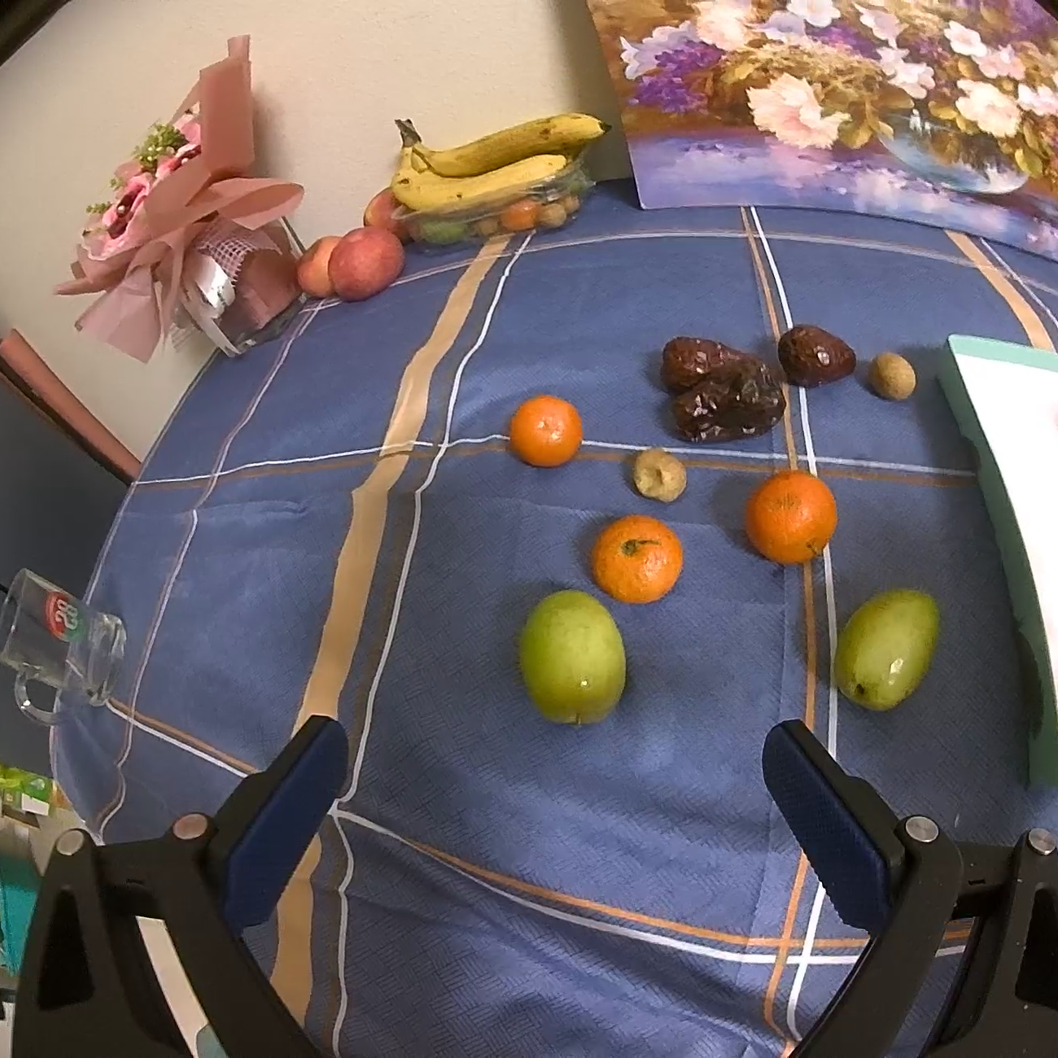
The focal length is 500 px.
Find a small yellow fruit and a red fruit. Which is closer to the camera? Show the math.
Small yellow fruit: at (657, 475), depth ≈ 21.3 cm
Red fruit: at (369, 255), depth ≈ 36.9 cm
Compare the depths: 21.3 < 36.9
Closer to the camera: small yellow fruit
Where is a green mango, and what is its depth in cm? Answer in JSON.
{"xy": [889, 637], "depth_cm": 14.0}
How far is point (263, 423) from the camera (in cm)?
35.8
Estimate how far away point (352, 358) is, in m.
0.355
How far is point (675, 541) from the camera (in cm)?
19.1
